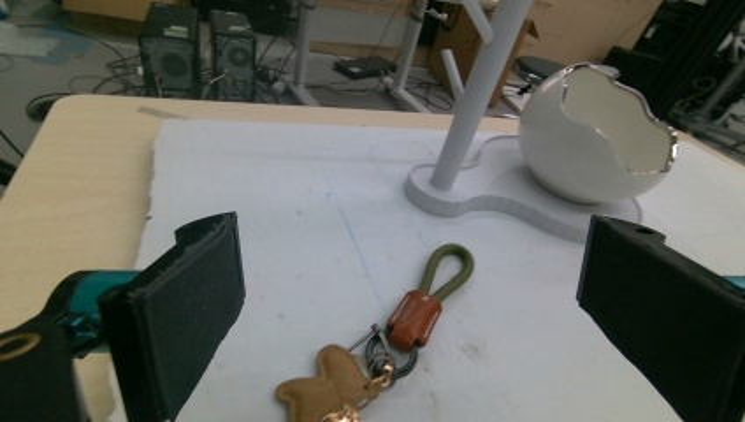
<question>Is the cracked-egg ceramic bowl at (598,145) more than 20 cm wide, edge to edge? Return JSON.</question>
<answer>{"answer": false}</answer>
<question>I'd like the distance from the camera to the keychain at (327,398). In centimeters, please. Return JSON.</question>
<answer>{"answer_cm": 17.6}</answer>
<question>The cracked-egg ceramic bowl at (598,145) — depth? In centimeters, please. Return JSON.</question>
<answer>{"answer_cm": 30.0}</answer>
